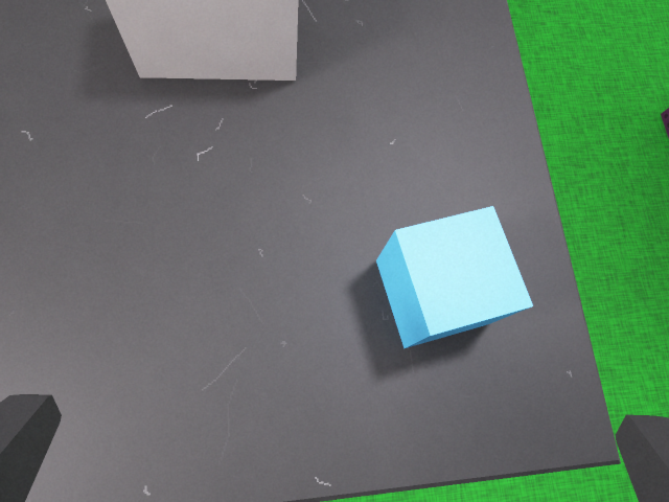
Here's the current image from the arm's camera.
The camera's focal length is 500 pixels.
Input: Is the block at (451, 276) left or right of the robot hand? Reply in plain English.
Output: The answer is right.
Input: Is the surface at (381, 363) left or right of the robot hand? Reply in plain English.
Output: The answer is right.
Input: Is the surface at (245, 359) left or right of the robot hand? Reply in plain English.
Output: The answer is left.
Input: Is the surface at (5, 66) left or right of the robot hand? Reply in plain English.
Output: The answer is left.
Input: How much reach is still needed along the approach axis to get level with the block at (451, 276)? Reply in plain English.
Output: The block at (451, 276): 9 cm.
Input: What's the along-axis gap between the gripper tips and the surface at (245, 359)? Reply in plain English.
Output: Something like 9 cm.
